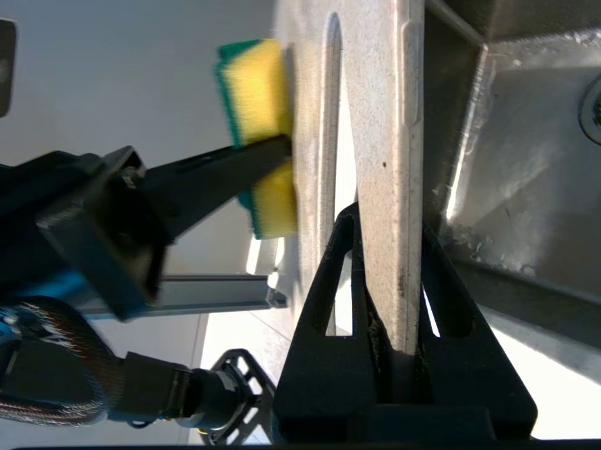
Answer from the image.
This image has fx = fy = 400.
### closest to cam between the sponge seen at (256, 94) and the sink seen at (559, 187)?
the sponge

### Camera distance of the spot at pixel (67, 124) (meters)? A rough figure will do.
about 0.54 m

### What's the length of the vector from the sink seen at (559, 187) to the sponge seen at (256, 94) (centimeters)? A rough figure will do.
about 52 cm

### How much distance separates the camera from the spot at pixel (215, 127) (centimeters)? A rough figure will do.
about 64 cm

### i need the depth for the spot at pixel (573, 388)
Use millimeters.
about 336 mm

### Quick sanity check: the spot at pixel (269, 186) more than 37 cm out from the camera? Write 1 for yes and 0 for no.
0

